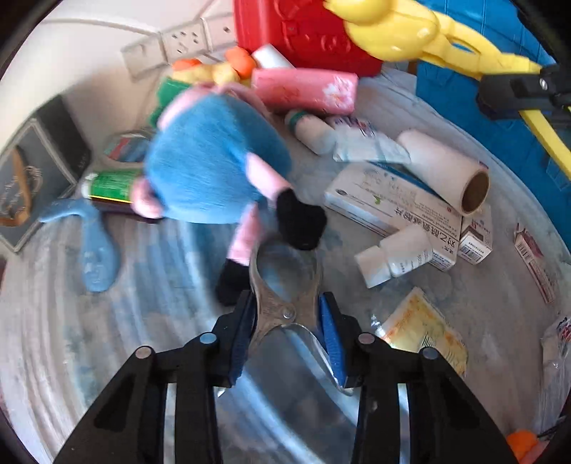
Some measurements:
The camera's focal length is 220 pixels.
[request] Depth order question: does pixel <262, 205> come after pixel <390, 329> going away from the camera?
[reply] yes
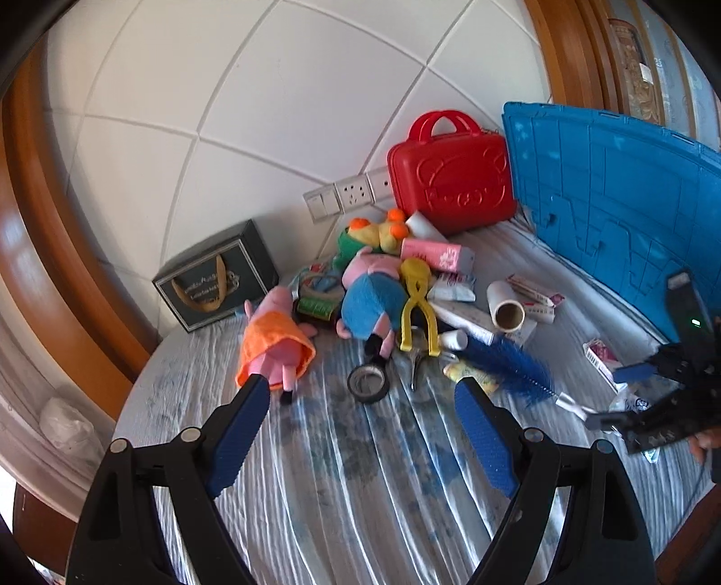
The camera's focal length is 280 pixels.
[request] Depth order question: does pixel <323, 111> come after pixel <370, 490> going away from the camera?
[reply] yes
